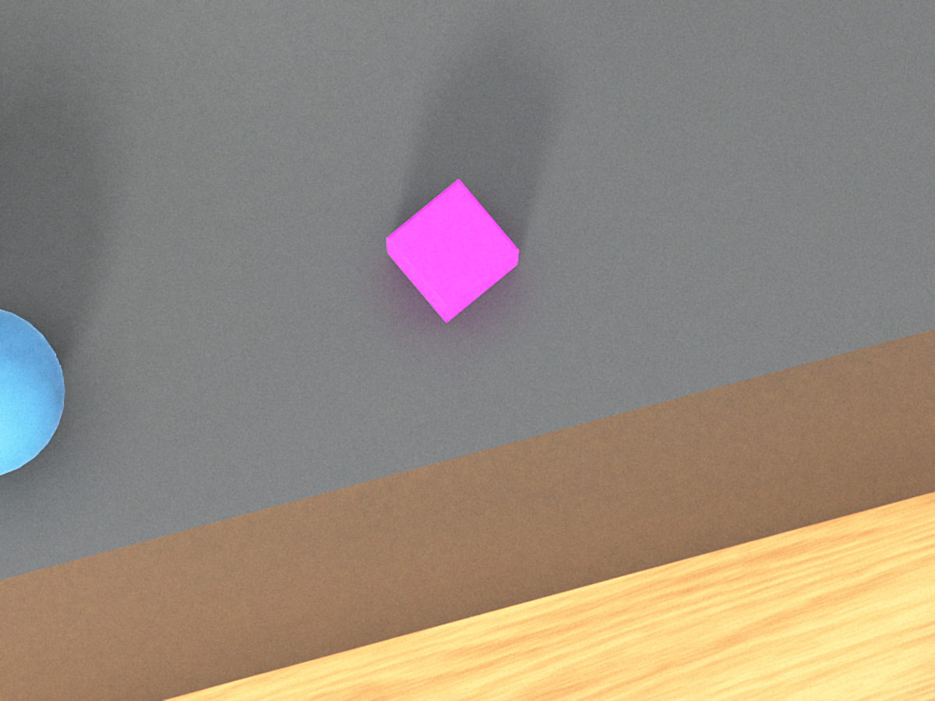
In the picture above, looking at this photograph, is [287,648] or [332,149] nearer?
[332,149]

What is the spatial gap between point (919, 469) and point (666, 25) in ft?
1.34

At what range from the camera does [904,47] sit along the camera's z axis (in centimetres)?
95.9

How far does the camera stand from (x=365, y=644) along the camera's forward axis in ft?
4.73

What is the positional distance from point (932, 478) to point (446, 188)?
19.58 inches

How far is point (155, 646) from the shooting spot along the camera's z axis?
1222 mm

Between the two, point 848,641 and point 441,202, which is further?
point 848,641

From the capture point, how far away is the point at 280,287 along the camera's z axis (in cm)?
95.0

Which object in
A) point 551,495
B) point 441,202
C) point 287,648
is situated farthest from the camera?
point 287,648

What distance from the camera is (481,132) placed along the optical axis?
95.6 cm

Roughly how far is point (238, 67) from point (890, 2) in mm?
158

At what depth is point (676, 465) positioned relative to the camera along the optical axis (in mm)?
1105

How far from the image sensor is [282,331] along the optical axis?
948 millimetres

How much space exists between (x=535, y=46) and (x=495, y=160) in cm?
3.0

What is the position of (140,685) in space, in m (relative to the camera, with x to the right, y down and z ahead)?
(-0.111, 0.113, 1.349)

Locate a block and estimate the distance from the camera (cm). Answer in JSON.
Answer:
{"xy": [452, 250], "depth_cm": 92.9}

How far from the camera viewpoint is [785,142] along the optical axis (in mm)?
956

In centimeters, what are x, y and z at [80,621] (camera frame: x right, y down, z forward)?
(-10.5, 7.4, 108.4)
